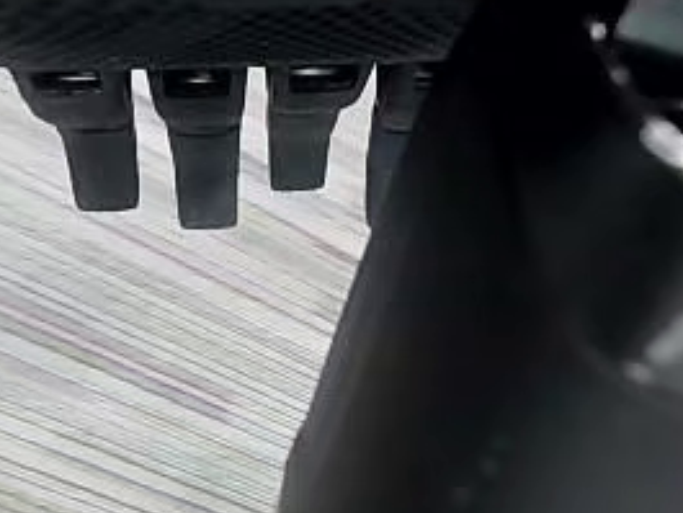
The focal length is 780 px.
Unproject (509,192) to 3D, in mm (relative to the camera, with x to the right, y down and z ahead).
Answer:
(13, -5, 64)

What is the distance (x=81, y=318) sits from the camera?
597 mm

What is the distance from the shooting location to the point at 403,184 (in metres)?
0.078

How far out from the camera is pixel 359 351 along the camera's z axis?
8.4 centimetres

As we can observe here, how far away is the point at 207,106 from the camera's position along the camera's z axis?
127 mm

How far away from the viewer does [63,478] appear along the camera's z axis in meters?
0.587

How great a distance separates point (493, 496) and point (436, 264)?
20mm

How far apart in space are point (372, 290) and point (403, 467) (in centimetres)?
1.7

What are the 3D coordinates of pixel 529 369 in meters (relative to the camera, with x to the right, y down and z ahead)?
(0.014, 0.009, 0.065)

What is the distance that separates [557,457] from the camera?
0.067 metres

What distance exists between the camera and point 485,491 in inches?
2.82

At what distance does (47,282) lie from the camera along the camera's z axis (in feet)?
1.923

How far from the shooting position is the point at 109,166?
14.9 centimetres

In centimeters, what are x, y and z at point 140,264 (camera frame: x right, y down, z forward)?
(-16.4, 0.7, 62.2)
